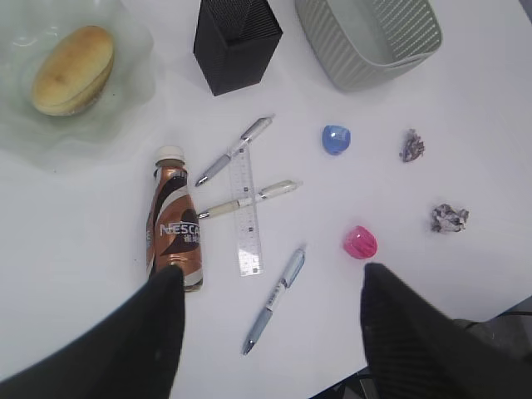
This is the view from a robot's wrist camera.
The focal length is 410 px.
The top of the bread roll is 64 mm above the work surface.
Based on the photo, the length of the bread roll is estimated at 115 mm.
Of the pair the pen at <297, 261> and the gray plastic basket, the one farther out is the gray plastic basket.
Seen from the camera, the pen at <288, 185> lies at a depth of 525 mm.
